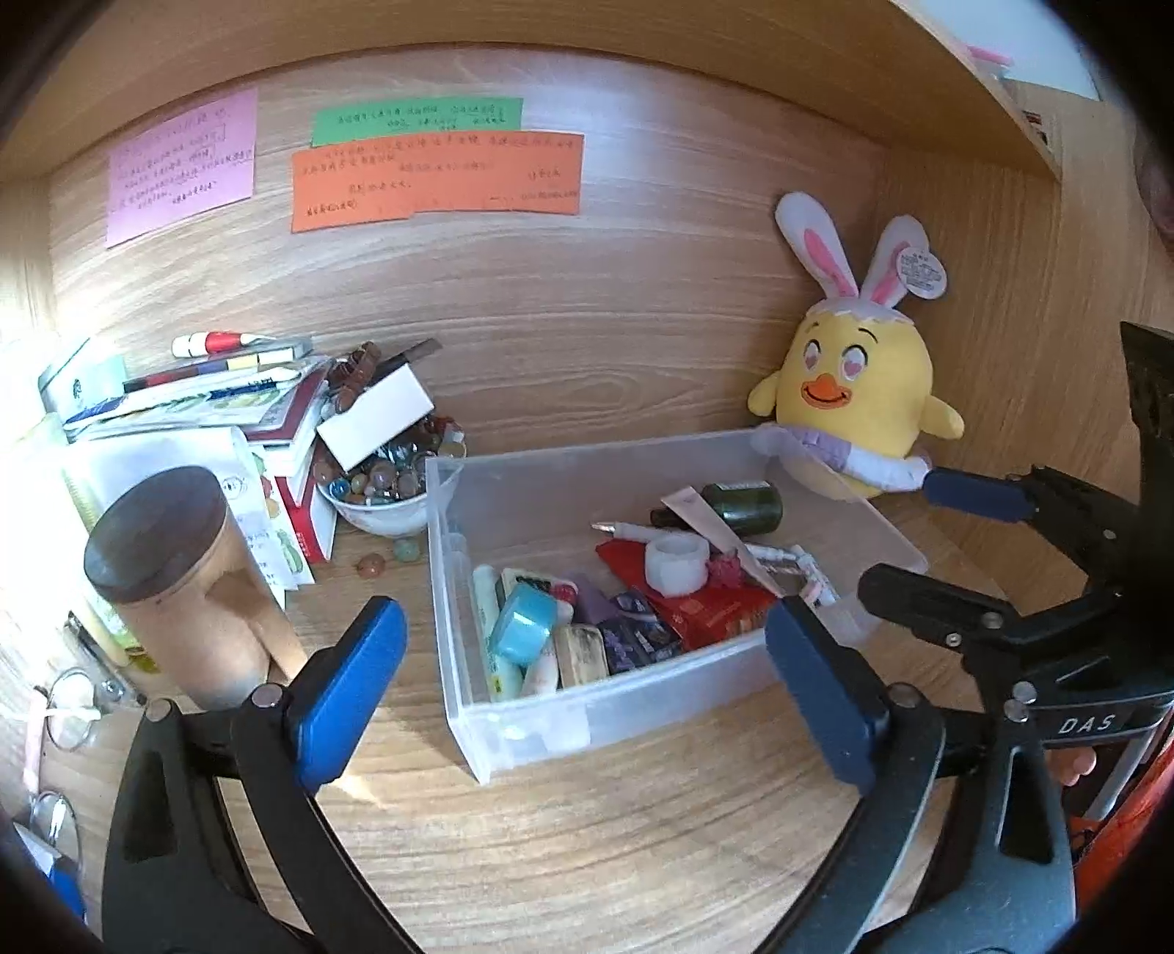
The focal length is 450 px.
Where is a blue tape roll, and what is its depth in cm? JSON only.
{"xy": [523, 622], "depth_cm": 19.4}
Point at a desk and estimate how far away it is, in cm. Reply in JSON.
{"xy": [624, 845], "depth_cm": 14.9}
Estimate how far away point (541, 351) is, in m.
0.34
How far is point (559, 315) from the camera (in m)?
0.33
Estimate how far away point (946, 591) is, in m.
0.10
